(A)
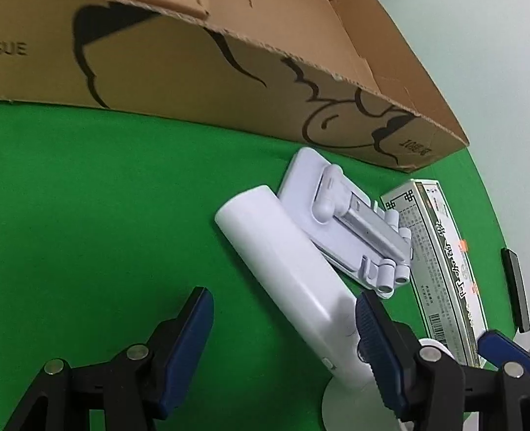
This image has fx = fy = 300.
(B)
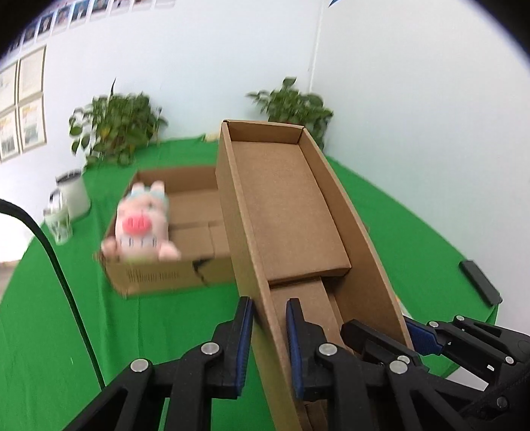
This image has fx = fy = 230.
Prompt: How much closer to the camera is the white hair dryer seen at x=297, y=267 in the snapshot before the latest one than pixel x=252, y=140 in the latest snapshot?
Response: 0.084 m

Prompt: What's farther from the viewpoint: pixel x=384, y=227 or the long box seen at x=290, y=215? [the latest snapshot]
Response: Pixel x=384, y=227

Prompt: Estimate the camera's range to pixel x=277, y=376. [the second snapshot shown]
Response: About 0.084 m

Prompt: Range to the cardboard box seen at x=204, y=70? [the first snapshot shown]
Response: About 0.121 m

